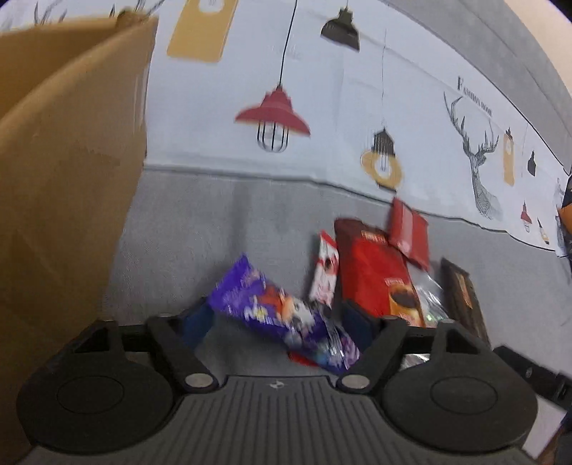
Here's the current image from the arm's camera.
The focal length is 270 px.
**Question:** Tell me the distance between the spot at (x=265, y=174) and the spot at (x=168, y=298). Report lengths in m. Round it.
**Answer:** About 0.14m.

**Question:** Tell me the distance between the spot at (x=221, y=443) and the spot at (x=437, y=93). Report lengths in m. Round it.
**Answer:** About 0.46m.

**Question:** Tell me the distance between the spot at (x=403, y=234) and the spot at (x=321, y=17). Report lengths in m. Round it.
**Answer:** About 0.28m.

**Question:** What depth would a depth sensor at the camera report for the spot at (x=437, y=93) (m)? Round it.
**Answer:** About 0.31m.

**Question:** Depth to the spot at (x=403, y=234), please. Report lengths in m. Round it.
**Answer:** About 0.24m.

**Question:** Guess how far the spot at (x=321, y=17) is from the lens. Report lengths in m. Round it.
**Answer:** About 0.24m.

